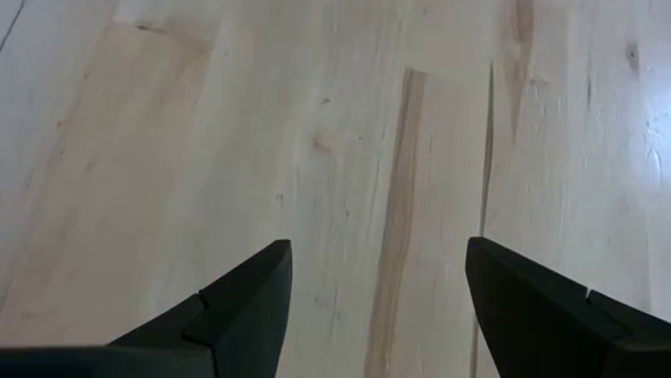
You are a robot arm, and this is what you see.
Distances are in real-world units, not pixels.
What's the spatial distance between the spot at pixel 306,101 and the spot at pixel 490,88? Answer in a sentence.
The segment joining the spot at pixel 306,101 and the spot at pixel 490,88 has a length of 9 cm.

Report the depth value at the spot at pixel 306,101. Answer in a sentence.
The range from the camera to the spot at pixel 306,101 is 19 cm.

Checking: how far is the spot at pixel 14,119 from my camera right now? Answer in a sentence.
The camera sees the spot at pixel 14,119 at a depth of 17 cm.

